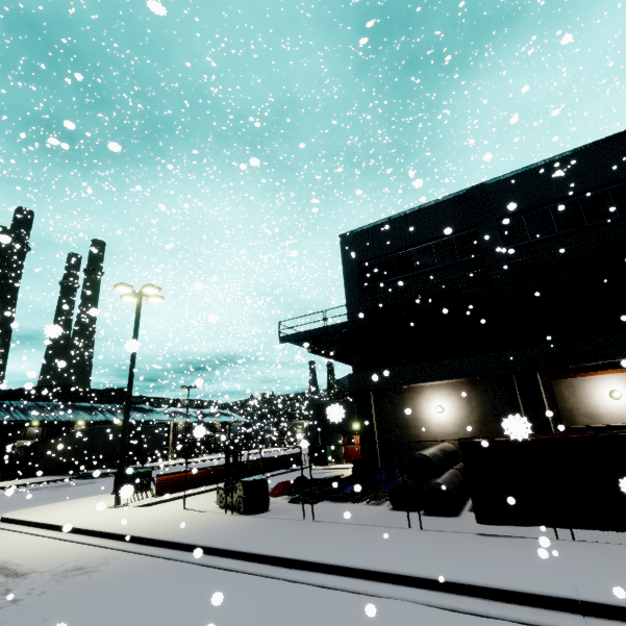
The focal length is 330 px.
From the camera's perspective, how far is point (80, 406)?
1679 inches

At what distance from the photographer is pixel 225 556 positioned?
780 centimetres

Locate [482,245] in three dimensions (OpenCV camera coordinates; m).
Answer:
(8.96, -3.54, 17.63)

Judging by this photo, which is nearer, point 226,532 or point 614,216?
point 226,532

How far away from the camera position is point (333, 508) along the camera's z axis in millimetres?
11849

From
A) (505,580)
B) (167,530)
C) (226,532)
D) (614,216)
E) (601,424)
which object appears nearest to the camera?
(505,580)

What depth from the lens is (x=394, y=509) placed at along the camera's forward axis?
11119 mm

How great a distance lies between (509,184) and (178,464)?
41.7m

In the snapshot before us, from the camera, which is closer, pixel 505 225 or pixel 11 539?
pixel 11 539

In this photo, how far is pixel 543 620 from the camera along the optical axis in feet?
15.0

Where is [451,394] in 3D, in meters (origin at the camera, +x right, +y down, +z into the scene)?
(6.99, 4.11, 16.67)

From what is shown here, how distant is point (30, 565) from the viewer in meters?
8.46

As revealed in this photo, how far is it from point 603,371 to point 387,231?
41.9 ft

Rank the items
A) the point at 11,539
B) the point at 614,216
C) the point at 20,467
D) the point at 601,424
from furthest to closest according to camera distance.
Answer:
1. the point at 20,467
2. the point at 614,216
3. the point at 601,424
4. the point at 11,539

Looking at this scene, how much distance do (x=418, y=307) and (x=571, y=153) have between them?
36.8ft

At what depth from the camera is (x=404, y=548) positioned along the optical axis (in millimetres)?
7108

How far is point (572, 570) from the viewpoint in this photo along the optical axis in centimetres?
559

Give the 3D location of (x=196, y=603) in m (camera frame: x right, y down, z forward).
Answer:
(-2.09, 5.22, 5.86)

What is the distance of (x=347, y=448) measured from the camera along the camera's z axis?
88.1ft

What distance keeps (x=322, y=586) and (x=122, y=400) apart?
170 feet

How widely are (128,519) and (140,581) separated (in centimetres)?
570

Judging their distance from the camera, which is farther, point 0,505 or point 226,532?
point 0,505

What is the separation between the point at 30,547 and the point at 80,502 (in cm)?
670
